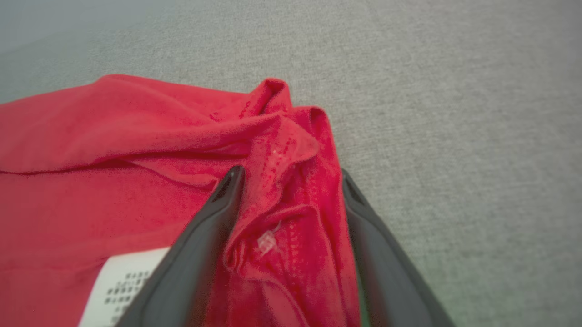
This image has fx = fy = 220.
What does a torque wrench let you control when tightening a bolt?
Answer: It lets you control how much turning force is applied to the bolt.
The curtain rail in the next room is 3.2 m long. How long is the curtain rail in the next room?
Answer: 3.2 m
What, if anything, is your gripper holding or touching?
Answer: Your gripper's fingers are around a fold of the red fabric.
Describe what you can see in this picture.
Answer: A bunched-up piece of red fabric with a white patch on it lies on a plain grey surface, with dark gripper fingers on either side of a fold.
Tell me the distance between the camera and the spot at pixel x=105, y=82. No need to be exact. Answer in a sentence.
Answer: Its depth is about 126 millimeters.
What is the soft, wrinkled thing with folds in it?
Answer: A piece of red fabric
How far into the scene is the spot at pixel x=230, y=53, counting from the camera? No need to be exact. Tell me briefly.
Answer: 152 millimeters from the camera.
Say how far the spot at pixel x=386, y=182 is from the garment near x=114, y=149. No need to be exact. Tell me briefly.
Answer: Close to 128 millimeters.
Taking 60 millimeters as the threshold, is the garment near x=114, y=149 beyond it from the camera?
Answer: Yep
